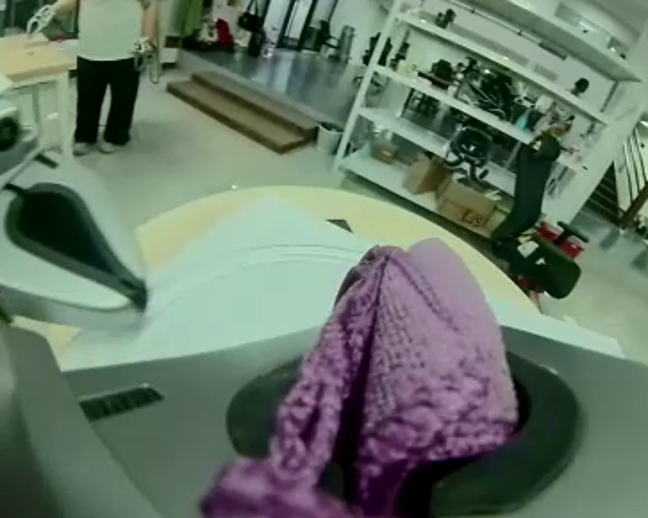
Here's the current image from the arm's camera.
- Measure point (x=174, y=49) to point (x=261, y=152), straight line.
[A] 14.4 feet
[B] 4.8 feet
[C] 8.3 feet
[D] 2.8 feet
- C
- Do you think point (x=515, y=202) or point (x=261, y=152) is closer to the camera?
[A] point (x=515, y=202)
[B] point (x=261, y=152)
- A
- Which has the lower depth value, point (x=182, y=106) or point (x=357, y=41)?
[A] point (x=357, y=41)
[B] point (x=182, y=106)
- B
- How far is point (x=174, y=49) from me, looking through this camera?
[A] 5.7 feet
[B] 10.0 feet
- B
- depth from camera for point (x=197, y=322)
[A] 0.6 feet
[B] 1.2 feet
- A
- Distance of point (x=188, y=281) from camera < 0.3 feet?
[A] Yes
[B] No
- B
